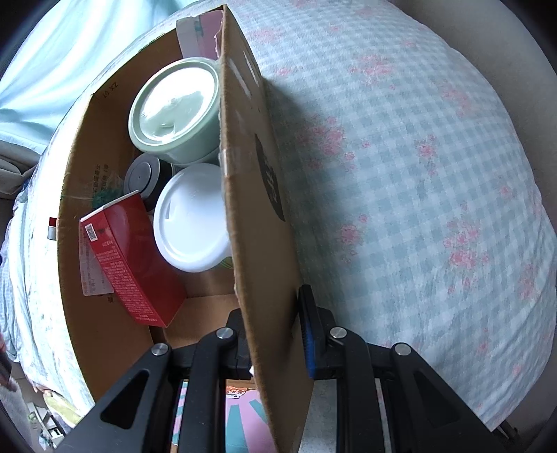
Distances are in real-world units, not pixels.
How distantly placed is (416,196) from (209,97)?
1.061ft

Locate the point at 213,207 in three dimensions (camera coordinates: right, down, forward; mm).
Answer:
(-82, -36, 256)

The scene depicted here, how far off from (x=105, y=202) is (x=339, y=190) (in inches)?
16.99

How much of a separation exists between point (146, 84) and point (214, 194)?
7.69 inches

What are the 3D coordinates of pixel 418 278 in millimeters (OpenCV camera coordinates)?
(211, 63, 274)

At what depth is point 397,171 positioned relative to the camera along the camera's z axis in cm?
29.8

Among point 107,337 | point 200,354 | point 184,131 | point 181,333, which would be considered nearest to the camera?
point 200,354

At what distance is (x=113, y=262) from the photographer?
0.835 feet

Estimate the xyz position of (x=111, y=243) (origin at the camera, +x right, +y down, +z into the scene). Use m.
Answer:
(-0.243, 0.009, 0.241)

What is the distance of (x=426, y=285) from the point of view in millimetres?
269

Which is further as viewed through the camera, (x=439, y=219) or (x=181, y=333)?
(x=181, y=333)

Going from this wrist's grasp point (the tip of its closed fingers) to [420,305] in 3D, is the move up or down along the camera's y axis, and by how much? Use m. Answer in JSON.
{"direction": "down", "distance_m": 0.070}

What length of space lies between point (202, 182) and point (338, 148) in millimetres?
222

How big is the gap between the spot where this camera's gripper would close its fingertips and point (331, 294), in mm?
202

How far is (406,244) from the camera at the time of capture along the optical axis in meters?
0.29

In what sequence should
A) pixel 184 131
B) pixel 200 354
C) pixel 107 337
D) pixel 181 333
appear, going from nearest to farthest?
pixel 200 354
pixel 184 131
pixel 107 337
pixel 181 333

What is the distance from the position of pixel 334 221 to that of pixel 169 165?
0.941 feet

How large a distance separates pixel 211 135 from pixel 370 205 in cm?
24.6

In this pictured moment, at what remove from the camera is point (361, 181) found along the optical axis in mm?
313

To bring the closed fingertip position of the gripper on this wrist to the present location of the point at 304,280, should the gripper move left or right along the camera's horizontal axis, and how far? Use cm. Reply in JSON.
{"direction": "right", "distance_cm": 3.6}

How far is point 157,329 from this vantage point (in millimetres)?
370

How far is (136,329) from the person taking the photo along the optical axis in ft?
1.05

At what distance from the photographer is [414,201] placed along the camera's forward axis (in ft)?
0.95

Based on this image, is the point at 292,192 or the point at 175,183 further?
the point at 292,192

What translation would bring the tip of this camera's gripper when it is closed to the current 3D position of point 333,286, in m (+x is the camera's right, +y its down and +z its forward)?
(0.078, 0.038, 0.181)

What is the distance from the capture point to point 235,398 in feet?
0.88

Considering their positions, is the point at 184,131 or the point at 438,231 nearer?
the point at 184,131
